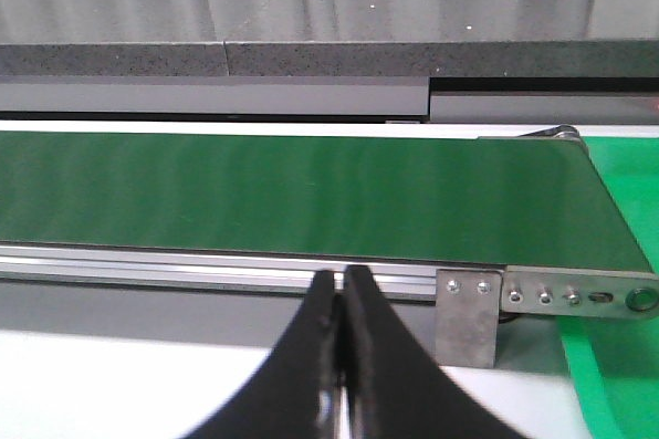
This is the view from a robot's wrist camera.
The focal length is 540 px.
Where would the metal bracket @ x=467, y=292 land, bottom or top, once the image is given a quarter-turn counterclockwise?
top
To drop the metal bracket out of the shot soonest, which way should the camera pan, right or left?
left
